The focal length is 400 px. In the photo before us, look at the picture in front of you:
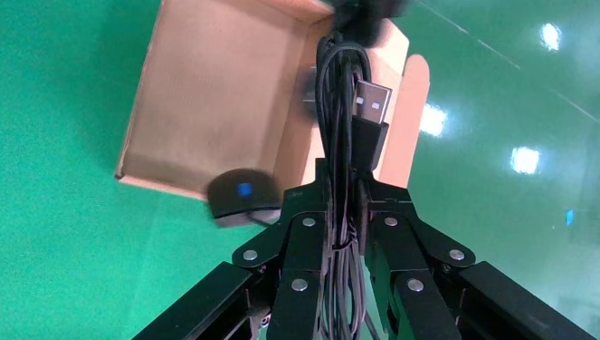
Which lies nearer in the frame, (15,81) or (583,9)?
(15,81)

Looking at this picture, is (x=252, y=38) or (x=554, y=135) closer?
(x=252, y=38)

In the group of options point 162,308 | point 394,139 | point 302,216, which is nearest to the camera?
point 302,216

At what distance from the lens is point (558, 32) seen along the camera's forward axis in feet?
2.459

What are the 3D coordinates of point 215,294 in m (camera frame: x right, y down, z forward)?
(-0.019, 0.028, 0.090)

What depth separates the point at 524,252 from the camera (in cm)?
72.5

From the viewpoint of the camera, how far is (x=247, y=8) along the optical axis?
432 mm

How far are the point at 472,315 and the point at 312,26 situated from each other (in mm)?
420

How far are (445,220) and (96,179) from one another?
0.487 m

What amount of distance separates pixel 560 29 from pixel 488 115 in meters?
0.289

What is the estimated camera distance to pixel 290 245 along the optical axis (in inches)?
4.06

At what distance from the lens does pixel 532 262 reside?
2.429 ft

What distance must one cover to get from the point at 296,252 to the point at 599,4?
1051mm

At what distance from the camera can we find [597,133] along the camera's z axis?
84.7 cm

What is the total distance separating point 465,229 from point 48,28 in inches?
24.00

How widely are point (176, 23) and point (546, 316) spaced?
0.404 m

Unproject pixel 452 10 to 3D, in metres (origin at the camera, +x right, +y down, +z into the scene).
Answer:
(0.237, -0.247, 0.597)

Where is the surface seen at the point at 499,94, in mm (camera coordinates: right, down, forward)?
(346, -131, 666)

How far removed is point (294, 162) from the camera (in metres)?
0.436

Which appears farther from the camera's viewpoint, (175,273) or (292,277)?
(175,273)

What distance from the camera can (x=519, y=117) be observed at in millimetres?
696

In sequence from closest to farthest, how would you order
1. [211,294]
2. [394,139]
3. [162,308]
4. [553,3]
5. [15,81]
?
[211,294] → [15,81] → [162,308] → [394,139] → [553,3]

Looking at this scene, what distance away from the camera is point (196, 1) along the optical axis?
40.5cm
